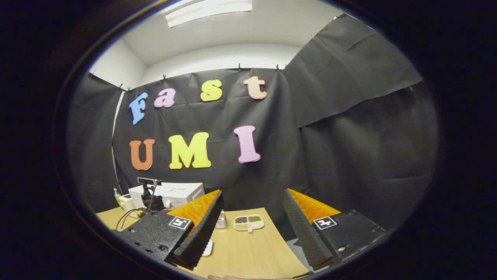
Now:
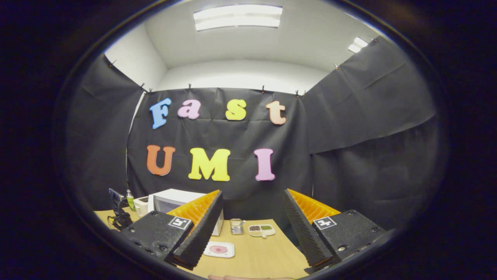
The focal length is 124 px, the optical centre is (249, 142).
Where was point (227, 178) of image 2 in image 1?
[208, 163]
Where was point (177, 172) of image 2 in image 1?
[158, 164]
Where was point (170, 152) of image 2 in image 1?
[150, 144]
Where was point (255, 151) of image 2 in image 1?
[235, 130]
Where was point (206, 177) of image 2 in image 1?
[187, 165]
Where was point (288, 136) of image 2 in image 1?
[271, 111]
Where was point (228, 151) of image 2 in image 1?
[206, 134]
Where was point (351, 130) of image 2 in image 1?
[341, 93]
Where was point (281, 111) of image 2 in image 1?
[260, 85]
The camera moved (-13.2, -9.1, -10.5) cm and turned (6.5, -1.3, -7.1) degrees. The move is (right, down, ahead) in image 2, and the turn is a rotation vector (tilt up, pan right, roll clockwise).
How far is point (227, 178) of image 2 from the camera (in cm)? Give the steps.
In image 1: (208, 163)
Lens distortion: too large to triangulate
Estimated depth ≈ 97.5 cm
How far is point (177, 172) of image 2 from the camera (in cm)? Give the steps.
In image 1: (158, 164)
Lens distortion: too large to triangulate
Estimated depth ≈ 90.9 cm
